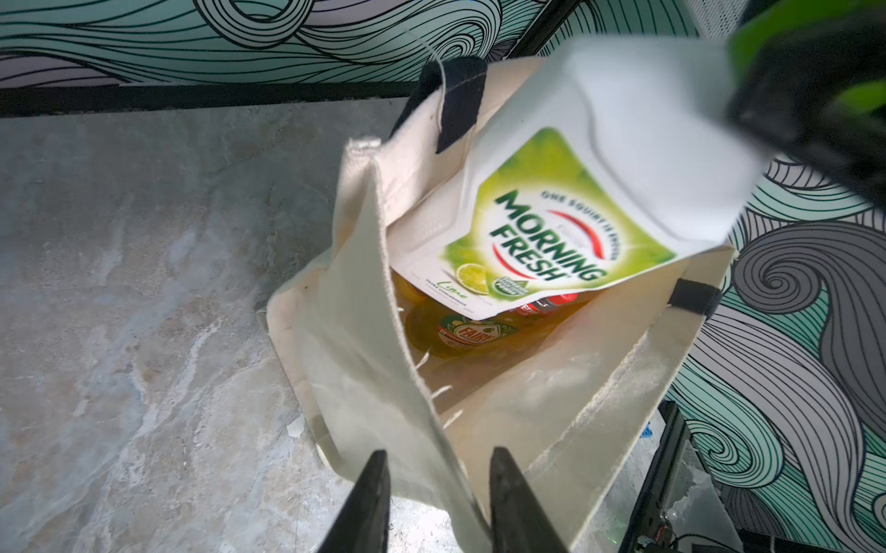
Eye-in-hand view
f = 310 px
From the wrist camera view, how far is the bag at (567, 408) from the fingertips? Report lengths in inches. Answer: 4.2
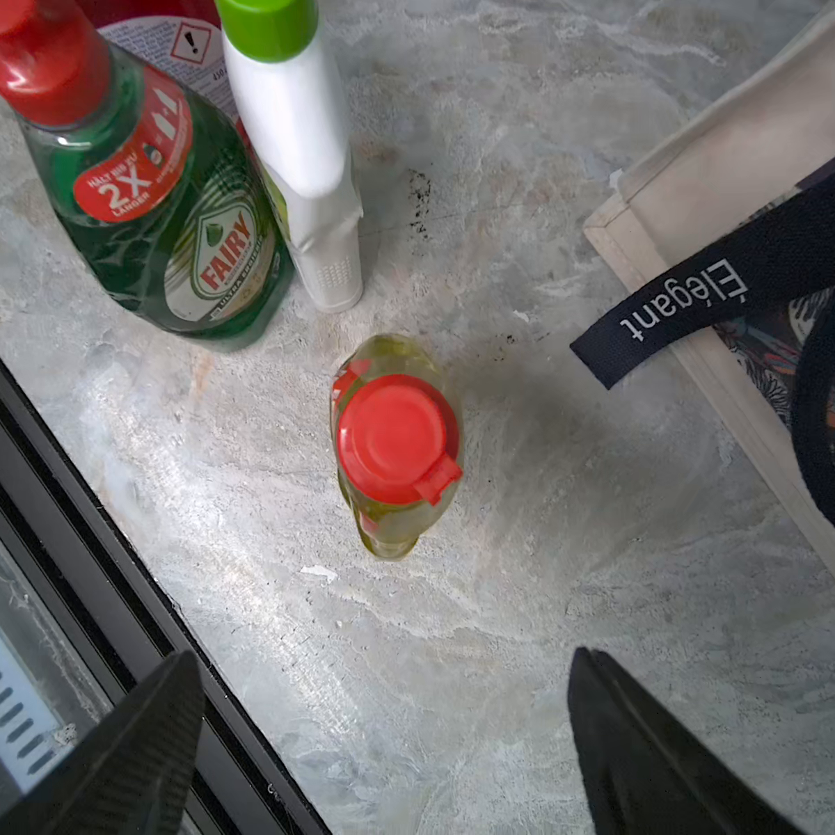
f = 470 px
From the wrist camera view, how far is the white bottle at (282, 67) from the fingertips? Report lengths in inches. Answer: 6.5
